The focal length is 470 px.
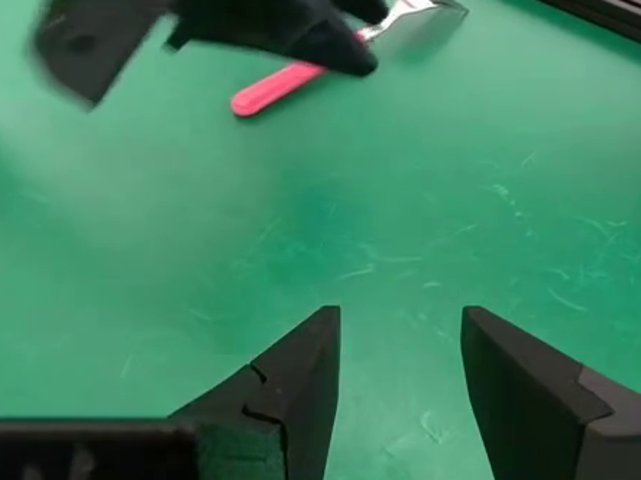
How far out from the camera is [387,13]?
0.238m

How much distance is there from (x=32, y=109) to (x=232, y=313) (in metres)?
0.199

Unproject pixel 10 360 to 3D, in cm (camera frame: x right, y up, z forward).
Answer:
(-13.8, -5.4, 21.7)

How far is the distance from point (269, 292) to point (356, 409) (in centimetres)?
7.0

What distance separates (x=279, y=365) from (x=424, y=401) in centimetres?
14.5

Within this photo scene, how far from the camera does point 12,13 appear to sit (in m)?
0.367

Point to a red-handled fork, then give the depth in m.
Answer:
[275,87], 0.298 m

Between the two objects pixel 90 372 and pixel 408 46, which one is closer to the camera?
pixel 90 372

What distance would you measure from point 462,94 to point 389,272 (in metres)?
0.145

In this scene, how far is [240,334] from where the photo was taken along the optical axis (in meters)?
0.220

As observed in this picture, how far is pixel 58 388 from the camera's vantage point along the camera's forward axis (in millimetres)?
210

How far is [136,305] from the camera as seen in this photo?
0.230 metres

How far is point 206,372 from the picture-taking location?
8.32 inches

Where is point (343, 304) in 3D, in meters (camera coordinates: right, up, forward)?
(0.012, -0.031, 0.227)

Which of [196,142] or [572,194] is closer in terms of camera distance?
[572,194]

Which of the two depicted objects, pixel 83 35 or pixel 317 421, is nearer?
pixel 317 421

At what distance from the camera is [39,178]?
0.275m

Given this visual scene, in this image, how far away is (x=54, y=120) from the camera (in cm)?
30.1
